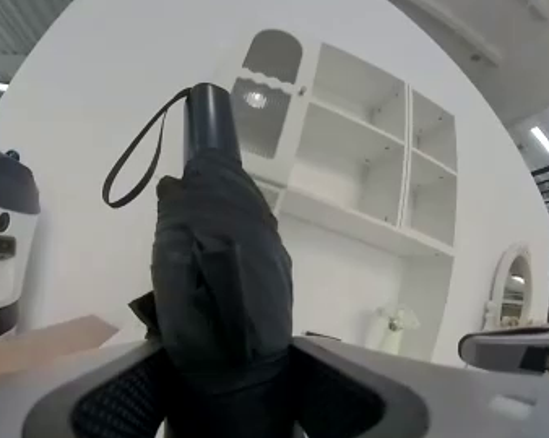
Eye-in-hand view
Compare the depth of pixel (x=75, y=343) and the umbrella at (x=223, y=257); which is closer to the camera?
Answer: The umbrella at (x=223, y=257)
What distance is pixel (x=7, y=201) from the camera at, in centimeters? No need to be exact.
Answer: 39 centimeters
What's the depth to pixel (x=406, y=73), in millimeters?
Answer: 1281 millimeters
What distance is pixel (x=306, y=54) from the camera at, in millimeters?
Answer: 791 millimeters
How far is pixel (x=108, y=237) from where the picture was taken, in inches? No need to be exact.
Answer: 30 inches
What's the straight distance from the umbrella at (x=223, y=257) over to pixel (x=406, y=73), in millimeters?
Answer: 1685 millimeters
